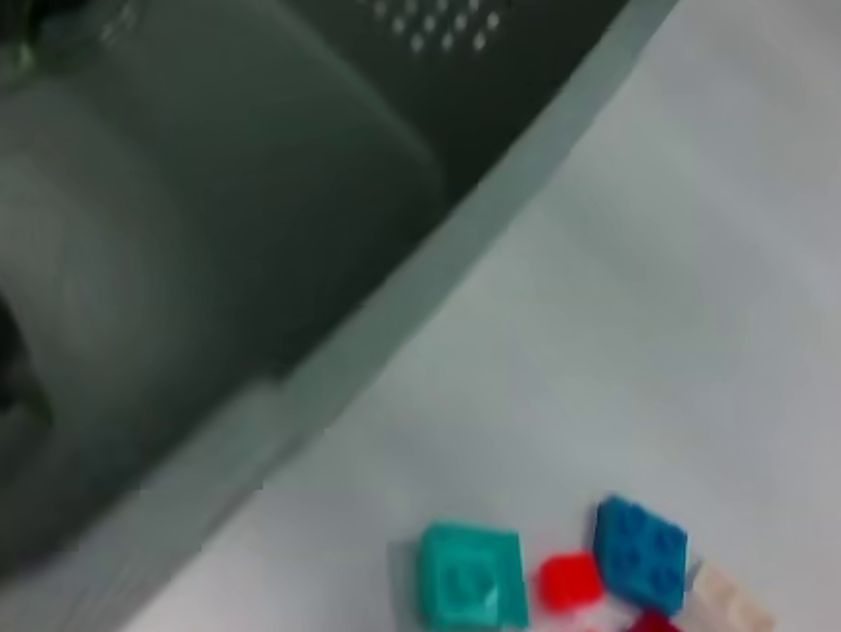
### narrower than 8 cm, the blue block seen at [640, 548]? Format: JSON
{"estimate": true}

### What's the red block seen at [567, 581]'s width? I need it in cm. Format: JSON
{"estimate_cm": 2.0}

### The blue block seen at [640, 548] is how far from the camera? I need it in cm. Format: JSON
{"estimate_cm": 40.0}

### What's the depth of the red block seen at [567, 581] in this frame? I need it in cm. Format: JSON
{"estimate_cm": 37.8}

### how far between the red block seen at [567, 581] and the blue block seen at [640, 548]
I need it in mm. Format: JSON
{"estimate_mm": 37}

